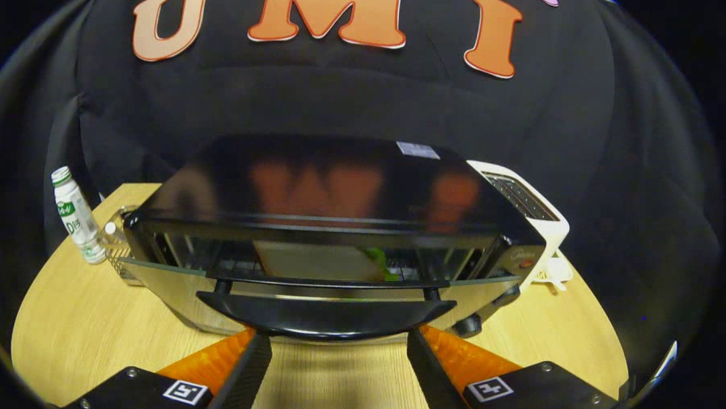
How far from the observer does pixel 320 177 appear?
206 mm

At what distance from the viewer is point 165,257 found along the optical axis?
6.27 inches

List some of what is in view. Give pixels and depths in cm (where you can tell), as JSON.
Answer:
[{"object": "dark curved handle", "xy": [324, 317]}, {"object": "black toaster oven", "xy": [329, 195], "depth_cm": 18.4}, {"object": "white appliance", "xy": [531, 211], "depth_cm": 31.8}, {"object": "green label", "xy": [76, 215]}, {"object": "wire rack", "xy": [118, 252]}]

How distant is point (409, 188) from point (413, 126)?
46.5cm

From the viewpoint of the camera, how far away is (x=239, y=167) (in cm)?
20.8

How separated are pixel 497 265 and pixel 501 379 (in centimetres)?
12.4

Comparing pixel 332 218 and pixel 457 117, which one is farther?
pixel 457 117

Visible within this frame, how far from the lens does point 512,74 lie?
0.549 meters

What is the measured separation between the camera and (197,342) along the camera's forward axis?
21.4cm

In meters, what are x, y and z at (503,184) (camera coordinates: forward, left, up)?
(0.391, -0.231, 0.041)

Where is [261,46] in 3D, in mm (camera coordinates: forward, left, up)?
(469, 216, 420)

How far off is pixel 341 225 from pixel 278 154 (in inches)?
5.12

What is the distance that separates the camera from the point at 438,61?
1.738ft

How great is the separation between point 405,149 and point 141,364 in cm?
42.7

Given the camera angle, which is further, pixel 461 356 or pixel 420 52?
pixel 420 52

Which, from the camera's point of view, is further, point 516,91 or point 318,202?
point 516,91

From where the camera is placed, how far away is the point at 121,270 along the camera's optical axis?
24.4 centimetres

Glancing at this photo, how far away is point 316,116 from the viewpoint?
1.917 ft
